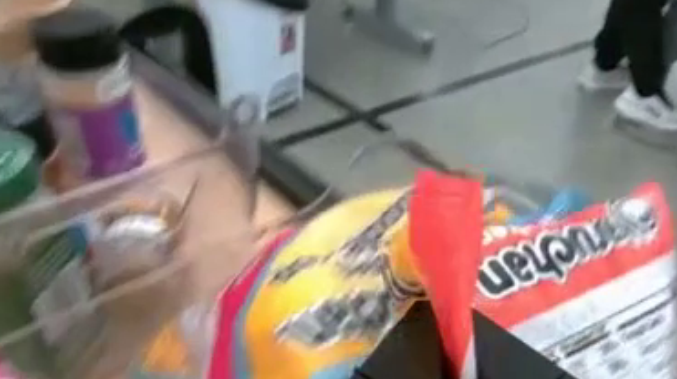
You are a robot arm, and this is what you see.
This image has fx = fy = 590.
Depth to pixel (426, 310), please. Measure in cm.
9.7
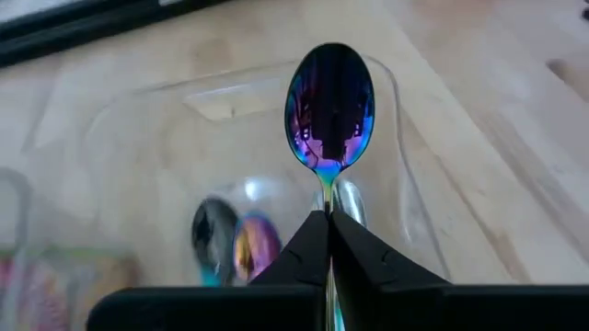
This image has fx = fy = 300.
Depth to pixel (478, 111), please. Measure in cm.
26.4
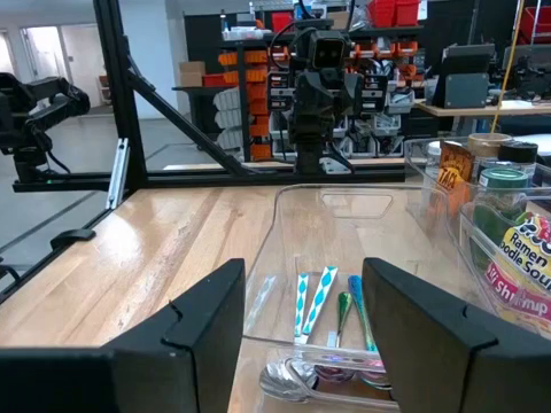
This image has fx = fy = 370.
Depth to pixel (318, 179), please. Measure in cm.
75.6
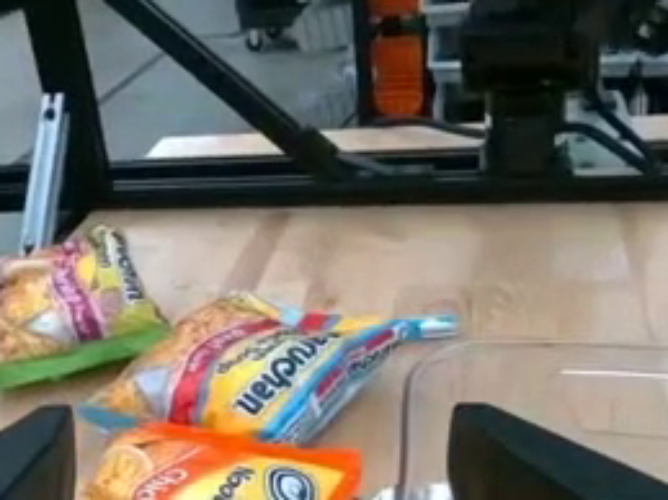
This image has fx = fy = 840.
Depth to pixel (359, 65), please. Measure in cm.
269.3
